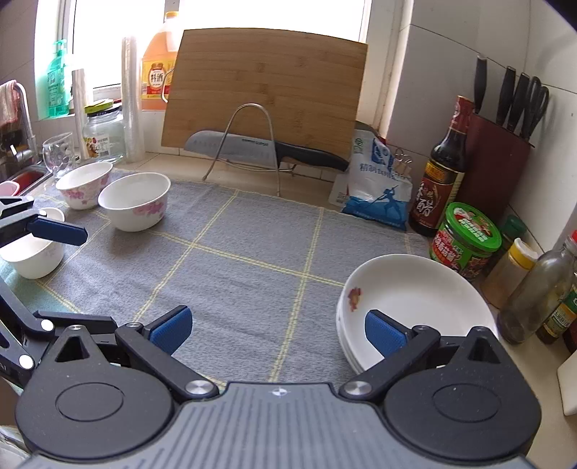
Any idea how far point column 227, row 274 is from point column 210, row 70?
(A) 0.212 m
(B) 0.379 m
B
Point column 227, row 274 or point column 370, row 74, which one's closer?
(A) point column 370, row 74
(B) point column 227, row 274
B
need distance point column 190, row 451 to point column 370, row 74
(A) 1.187 m
(B) 0.627 m
B
Quick check: how far is point column 169, row 171 from point column 130, row 141?
(A) 0.805 m
(B) 0.141 m
(C) 0.451 m
(D) 0.252 m
B
How far away does point column 421, row 310 sit from the point where this was shot?
(A) 0.440 m
(B) 0.280 m
B
At what distance from the camera does point column 130, row 141 appear?
(A) 0.284 m
(B) 1.626 m
(C) 0.508 m
(D) 0.909 m
C
How far away does point column 190, row 451 sit from the point where this was shot?
(A) 0.032 m
(B) 0.064 m
A
